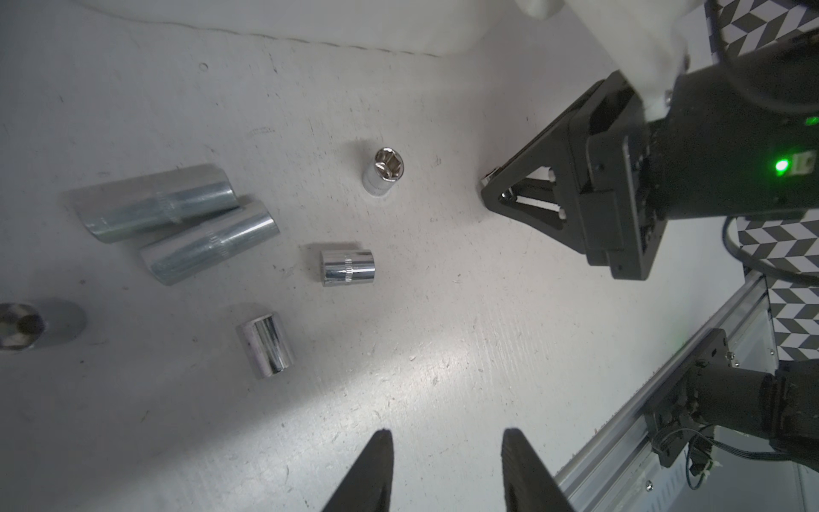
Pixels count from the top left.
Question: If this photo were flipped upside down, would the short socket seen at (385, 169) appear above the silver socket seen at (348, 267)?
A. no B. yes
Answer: A

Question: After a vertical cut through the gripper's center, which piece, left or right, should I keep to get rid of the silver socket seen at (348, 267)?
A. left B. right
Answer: B

